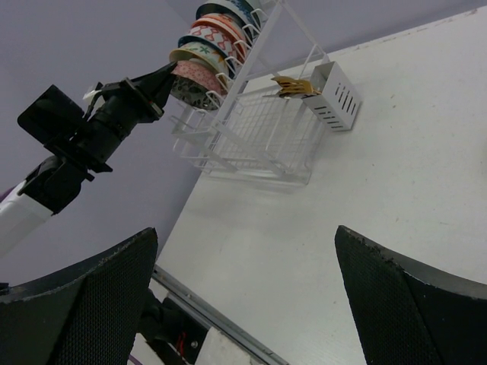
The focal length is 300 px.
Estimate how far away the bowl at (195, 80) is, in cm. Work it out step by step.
True size: about 8.0 cm
Opposite edges: (175, 78), (220, 92)
Size in the image = sqrt((220 - 175)^2 + (92 - 78)^2) = 47 px
Distance = focal length * true size / size in the image = 300 * 8.0 / 47 = 51.1 cm
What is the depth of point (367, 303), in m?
0.108
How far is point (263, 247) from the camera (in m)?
0.620
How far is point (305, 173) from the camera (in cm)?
63.3
